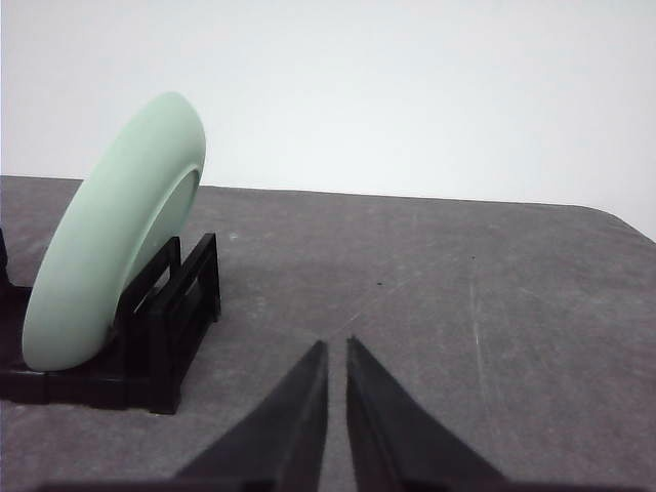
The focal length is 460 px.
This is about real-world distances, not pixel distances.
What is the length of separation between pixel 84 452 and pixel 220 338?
0.126m

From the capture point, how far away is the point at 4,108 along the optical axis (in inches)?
26.87

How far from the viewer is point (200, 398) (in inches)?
12.40

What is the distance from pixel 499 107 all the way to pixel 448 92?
8.0 cm

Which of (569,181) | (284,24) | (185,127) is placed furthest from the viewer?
(569,181)

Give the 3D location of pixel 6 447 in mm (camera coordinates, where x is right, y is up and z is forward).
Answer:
(-192, -118, 268)

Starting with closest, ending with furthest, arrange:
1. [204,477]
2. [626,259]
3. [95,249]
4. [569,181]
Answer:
[204,477], [95,249], [626,259], [569,181]

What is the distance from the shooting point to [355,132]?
0.701 m

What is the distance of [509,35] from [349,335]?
50.6cm

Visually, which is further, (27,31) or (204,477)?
(27,31)

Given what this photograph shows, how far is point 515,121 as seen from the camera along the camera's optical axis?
0.697m

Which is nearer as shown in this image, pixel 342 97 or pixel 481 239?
pixel 481 239

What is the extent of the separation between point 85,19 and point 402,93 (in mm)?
451

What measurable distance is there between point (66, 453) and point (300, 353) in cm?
16.4

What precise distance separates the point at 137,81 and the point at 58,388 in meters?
0.506

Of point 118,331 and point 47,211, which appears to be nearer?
point 118,331

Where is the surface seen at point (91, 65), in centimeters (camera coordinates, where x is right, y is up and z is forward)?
(-34.8, 25.5, 66.1)

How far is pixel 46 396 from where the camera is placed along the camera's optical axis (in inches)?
11.79

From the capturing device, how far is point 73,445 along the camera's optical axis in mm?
274

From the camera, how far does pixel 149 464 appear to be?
26.6cm

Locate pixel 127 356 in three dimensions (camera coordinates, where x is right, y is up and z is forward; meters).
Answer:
(-0.133, -0.071, 0.296)

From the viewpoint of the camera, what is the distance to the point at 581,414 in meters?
0.321

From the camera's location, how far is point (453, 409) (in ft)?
1.047
